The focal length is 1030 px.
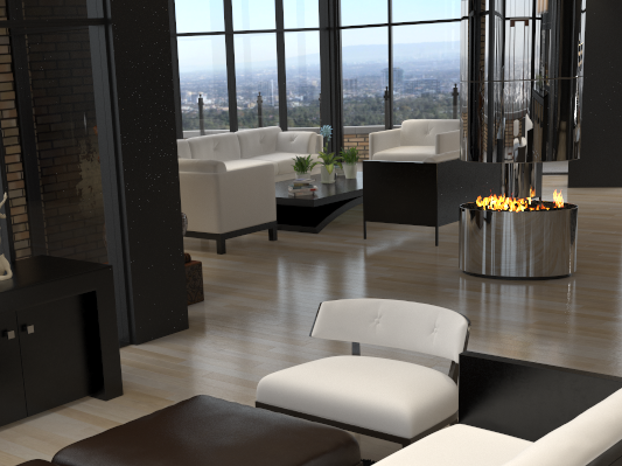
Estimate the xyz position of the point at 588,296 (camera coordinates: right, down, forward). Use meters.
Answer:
(1.95, 0.46, 7.51)

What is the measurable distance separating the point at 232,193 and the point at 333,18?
219 inches

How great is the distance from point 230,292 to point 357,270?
3.95 feet

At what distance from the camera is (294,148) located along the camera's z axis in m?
13.1

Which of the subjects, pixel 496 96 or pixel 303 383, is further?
pixel 496 96

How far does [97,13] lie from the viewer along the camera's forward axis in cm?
628

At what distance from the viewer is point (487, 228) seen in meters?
8.08

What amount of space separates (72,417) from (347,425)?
1.76 m

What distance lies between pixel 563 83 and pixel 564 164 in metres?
6.45

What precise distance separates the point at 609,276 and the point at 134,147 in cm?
384

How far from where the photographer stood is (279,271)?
8.70 meters

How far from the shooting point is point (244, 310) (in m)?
7.43

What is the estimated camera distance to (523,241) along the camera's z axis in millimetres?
7977

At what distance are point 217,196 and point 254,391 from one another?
406cm

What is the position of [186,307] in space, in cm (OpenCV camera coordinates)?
(-84, 50, 693)

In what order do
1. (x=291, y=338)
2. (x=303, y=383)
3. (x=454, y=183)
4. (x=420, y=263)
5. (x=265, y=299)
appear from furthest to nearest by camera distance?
(x=454, y=183) > (x=420, y=263) > (x=265, y=299) > (x=291, y=338) > (x=303, y=383)

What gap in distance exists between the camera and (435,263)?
879cm

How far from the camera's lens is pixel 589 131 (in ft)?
41.5

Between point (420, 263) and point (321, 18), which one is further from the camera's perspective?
point (321, 18)

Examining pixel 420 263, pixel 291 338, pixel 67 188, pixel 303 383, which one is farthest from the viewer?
pixel 420 263

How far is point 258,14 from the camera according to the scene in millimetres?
13406

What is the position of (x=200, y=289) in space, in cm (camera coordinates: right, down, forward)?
(-83, 42, 770)

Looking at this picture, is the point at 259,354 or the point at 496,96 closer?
the point at 259,354
